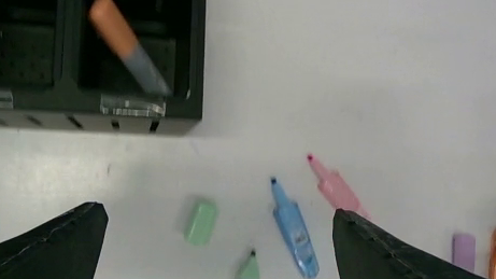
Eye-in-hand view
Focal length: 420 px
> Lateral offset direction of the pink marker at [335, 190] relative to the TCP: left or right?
Right.
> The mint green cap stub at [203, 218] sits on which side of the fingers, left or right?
Left.
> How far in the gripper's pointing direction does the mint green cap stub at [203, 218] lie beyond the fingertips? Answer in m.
0.147 m.
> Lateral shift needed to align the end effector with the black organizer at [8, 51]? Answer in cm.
19.7 cm left.
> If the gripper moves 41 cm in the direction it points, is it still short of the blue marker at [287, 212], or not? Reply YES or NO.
NO.
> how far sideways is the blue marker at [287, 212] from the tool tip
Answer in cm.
6.1 cm right.
